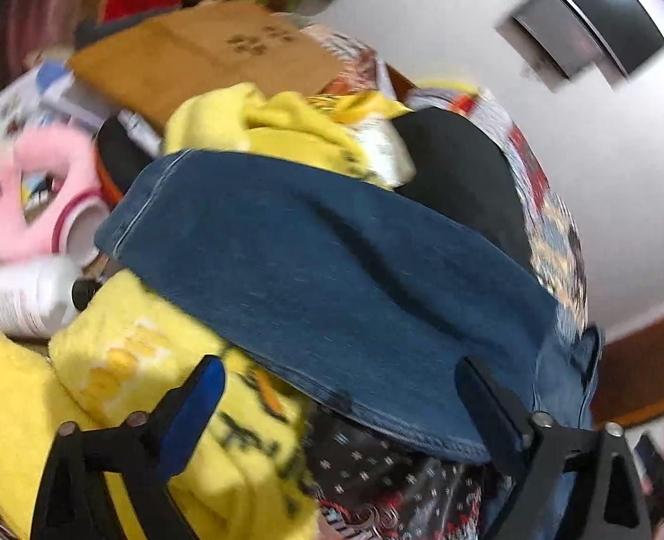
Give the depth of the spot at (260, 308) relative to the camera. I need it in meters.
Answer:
0.160 meters
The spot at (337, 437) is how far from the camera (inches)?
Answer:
6.2 inches
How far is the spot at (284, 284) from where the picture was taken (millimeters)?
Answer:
169 millimeters
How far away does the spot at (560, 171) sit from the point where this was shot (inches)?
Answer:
43.1 inches
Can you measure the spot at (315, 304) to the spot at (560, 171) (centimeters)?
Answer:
160.0 centimeters
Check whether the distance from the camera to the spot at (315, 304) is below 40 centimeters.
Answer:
yes
